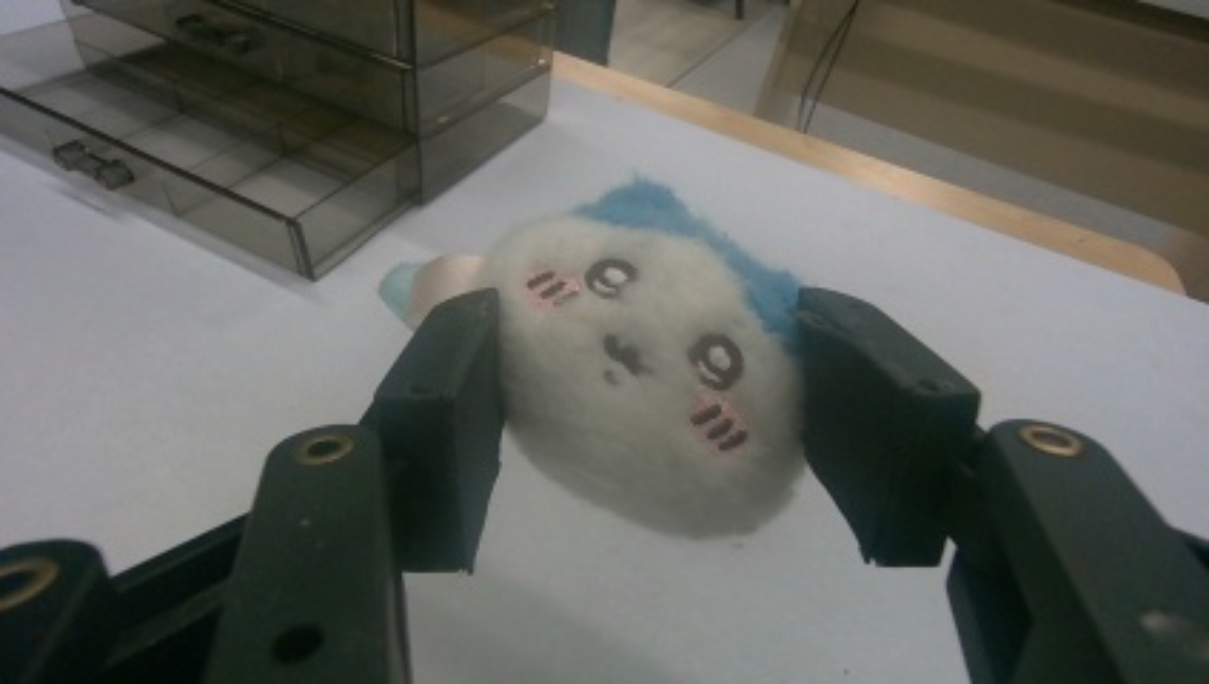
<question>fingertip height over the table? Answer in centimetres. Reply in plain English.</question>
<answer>The drop is 10.0 cm.</answer>
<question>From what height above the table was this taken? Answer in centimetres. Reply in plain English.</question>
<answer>It's 18.0 cm up.</answer>
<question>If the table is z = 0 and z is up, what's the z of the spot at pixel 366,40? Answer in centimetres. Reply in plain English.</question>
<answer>It's 7.4 cm up.</answer>
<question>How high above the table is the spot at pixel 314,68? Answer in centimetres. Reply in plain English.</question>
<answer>It's 5.3 cm up.</answer>
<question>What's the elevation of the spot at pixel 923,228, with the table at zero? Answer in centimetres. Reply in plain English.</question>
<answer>It's 0.0 cm up.</answer>
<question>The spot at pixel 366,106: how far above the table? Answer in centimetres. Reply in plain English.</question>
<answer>Its height is 4.3 cm.</answer>
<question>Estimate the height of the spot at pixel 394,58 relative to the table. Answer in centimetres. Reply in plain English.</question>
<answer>Its height is 7.0 cm.</answer>
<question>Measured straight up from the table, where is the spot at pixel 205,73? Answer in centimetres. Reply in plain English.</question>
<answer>It's 1.6 cm up.</answer>
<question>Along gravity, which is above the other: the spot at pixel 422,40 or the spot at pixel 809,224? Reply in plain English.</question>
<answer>The spot at pixel 422,40 is higher.</answer>
